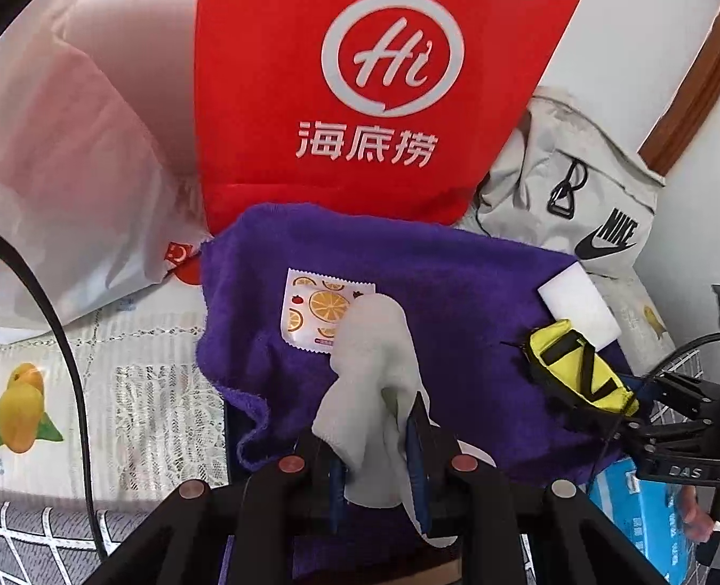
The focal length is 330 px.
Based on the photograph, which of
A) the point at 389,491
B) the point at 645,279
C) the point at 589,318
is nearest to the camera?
the point at 389,491

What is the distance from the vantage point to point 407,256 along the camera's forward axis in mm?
255

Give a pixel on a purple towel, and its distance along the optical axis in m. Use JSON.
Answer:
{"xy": [434, 300], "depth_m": 0.250}

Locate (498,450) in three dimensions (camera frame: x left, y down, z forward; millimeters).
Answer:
(-92, 105, 187)

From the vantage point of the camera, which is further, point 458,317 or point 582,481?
point 458,317

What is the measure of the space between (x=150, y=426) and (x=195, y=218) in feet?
0.532

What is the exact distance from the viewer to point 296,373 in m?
0.186

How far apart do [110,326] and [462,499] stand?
229mm

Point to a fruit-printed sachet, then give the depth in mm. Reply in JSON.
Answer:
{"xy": [317, 316], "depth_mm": 209}

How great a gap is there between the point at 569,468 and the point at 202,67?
1.153ft

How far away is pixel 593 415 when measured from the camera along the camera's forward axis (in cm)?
16.3

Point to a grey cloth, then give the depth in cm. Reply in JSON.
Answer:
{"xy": [373, 375], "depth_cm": 9.2}

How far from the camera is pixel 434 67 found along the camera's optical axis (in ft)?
0.528

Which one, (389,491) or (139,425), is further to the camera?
(139,425)

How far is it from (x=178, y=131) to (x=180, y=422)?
192 mm

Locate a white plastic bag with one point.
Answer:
[72,161]

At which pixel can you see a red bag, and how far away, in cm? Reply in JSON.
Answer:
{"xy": [381, 81], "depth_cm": 16.6}

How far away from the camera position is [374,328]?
0.327 feet

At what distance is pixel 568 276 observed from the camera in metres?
0.255

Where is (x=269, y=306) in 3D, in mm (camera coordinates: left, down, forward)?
(57, 9, 202)

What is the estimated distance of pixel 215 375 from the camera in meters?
0.143

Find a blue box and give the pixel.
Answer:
(653, 524)

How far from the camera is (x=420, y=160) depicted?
22.2 centimetres
